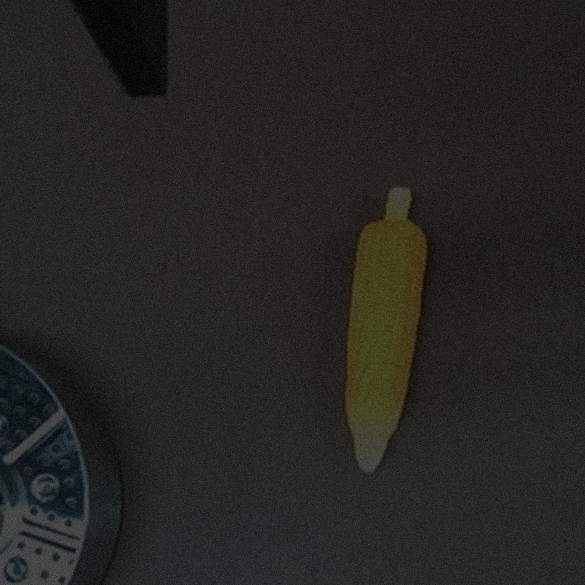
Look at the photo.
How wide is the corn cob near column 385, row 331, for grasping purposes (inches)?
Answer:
2.0 inches
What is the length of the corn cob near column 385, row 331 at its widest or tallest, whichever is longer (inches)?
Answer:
8.3 inches
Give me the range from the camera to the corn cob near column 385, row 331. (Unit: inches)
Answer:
23.0 inches
